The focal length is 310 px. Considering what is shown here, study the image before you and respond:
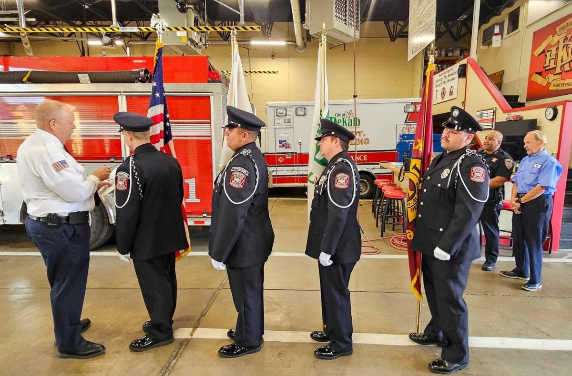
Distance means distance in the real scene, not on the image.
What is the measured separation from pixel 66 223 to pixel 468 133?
311 centimetres

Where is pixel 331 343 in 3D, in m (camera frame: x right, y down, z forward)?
(0.37, 1.27, 2.57)

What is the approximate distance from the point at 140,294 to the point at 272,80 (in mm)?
12094

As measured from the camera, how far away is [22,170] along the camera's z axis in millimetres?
2344

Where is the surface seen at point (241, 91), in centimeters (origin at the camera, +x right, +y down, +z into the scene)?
(-49, -105, 343)

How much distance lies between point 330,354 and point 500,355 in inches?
55.9

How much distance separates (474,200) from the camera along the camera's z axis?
2.14 m

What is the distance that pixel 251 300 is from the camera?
2461 millimetres

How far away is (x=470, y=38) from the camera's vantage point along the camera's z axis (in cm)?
1359

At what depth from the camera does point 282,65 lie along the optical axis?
13945 millimetres

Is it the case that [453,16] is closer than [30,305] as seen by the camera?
No

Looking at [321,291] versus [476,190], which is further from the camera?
[321,291]

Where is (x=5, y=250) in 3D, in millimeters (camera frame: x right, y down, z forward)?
(-4603, 1021, 5156)

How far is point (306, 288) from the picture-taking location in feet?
12.7

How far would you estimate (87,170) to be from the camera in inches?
191

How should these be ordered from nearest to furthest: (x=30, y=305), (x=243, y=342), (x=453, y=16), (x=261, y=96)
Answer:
(x=243, y=342)
(x=30, y=305)
(x=453, y=16)
(x=261, y=96)

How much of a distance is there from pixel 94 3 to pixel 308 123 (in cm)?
784

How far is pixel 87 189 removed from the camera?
2426 mm

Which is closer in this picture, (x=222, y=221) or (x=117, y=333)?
(x=222, y=221)

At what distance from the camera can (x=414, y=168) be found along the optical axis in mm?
2709

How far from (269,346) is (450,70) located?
8642 mm

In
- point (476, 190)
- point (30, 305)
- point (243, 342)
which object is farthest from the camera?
point (30, 305)

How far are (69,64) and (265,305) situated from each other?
466 cm
